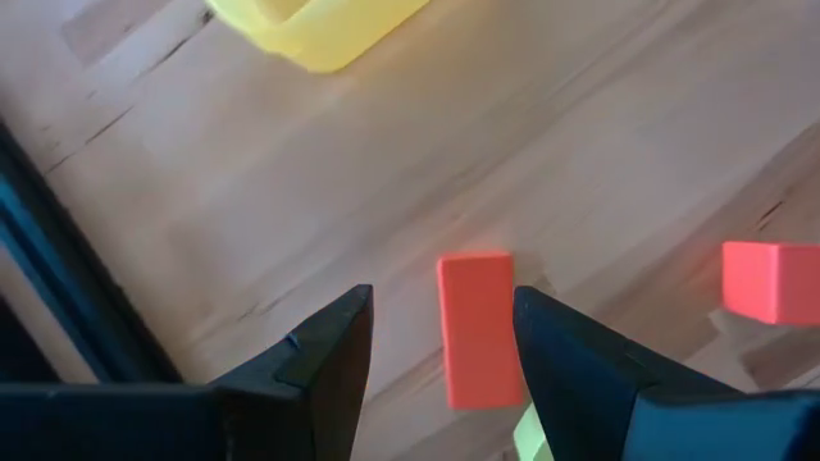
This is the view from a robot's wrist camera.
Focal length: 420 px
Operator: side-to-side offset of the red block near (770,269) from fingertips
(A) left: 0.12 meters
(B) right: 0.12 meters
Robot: B
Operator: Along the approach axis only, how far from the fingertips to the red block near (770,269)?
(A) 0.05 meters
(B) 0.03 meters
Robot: A
